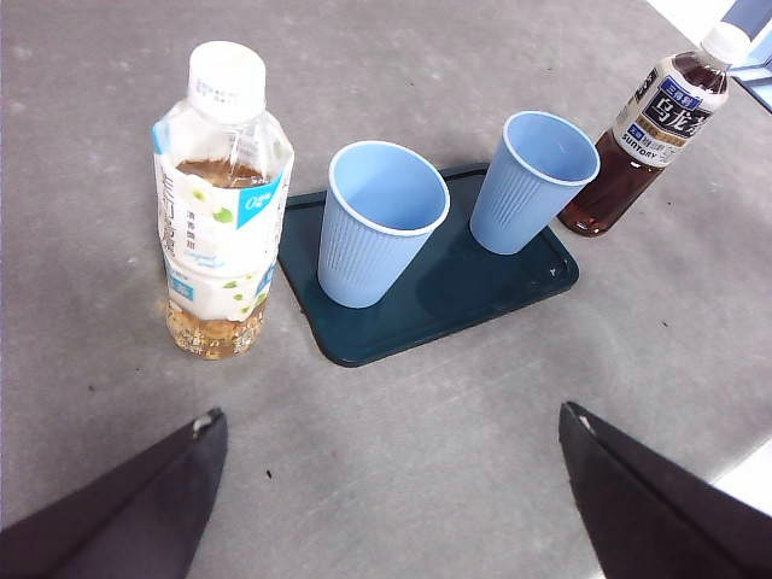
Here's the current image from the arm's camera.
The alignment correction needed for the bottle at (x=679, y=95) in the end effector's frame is 220 mm right and 63 mm up.
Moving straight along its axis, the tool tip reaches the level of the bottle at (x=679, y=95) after 348 mm.
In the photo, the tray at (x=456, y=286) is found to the right of the gripper.
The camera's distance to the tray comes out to 471 mm.
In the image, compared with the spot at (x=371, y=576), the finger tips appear higher.
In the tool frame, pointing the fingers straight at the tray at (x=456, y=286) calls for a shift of 52 mm right and 91 mm down.
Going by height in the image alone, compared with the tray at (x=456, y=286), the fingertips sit lower.
